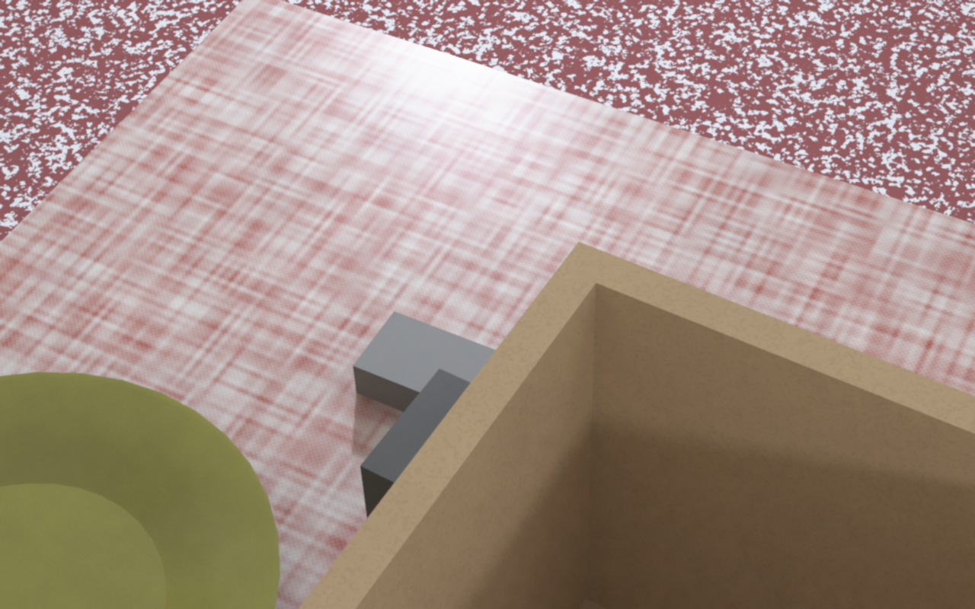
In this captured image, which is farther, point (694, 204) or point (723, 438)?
point (694, 204)

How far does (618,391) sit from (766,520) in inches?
2.43

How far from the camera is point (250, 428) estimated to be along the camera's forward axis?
0.685 metres

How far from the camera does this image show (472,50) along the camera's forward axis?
2120mm

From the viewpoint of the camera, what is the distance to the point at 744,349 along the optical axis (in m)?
0.486

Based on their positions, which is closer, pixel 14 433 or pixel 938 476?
pixel 938 476

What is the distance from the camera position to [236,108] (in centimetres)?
81.7

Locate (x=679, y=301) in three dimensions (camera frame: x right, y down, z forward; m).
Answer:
(0.055, -0.001, 0.495)

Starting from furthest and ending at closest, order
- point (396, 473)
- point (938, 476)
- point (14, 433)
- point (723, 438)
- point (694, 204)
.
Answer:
point (694, 204) > point (14, 433) > point (396, 473) > point (723, 438) > point (938, 476)

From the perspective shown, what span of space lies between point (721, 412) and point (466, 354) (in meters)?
0.193

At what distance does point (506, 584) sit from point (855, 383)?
12.9 centimetres

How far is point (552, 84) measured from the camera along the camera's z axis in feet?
6.802

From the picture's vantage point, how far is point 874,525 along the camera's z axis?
50.8 centimetres

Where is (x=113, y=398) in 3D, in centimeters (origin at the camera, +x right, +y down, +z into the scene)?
(-14.7, 3.7, 67.5)

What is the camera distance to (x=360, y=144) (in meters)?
0.798

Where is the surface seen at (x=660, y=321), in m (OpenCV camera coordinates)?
(0.050, 0.005, 0.497)

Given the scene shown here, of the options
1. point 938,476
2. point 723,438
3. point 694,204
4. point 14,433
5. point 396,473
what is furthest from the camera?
point 694,204

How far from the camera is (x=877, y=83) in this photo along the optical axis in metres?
2.059

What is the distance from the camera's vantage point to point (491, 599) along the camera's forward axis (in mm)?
524

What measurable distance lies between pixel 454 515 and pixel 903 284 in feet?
1.077

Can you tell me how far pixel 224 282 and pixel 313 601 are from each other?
0.329 m

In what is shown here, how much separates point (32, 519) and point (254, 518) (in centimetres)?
8.9

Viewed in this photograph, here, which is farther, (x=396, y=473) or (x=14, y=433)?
(x=14, y=433)
